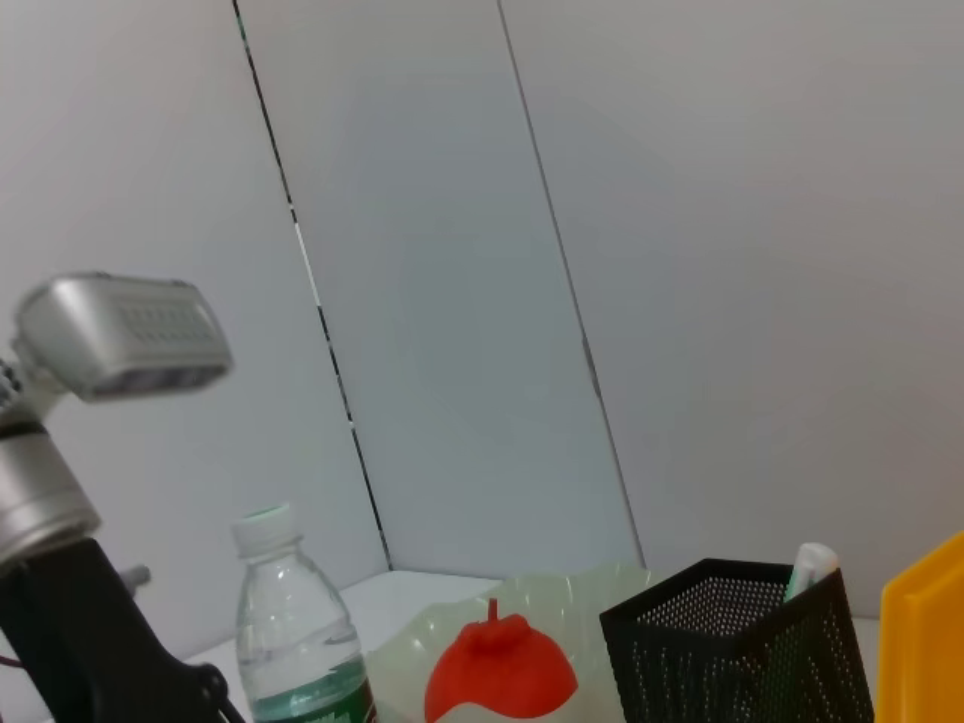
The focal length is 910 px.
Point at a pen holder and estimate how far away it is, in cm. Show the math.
Location: (708, 648)
Edge pixels: (607, 640), (856, 640)
Size in the image = 856 - 607 = 249 px
Real size ≈ 9.9 cm
Distance = focal length · real size / size in the image = 910 · 9.9 / 249 = 36.2 cm
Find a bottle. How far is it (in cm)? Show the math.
Location: (298, 651)
Edge pixels: (237, 636), (345, 609)
Size in the image = √((345 - 237)² + (636 - 609)²) = 111 px
Real size ≈ 5.3 cm
Distance = focal length · real size / size in the image = 910 · 5.3 / 111 = 43.5 cm
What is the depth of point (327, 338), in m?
1.027
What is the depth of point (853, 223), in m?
0.532
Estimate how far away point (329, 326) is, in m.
1.020
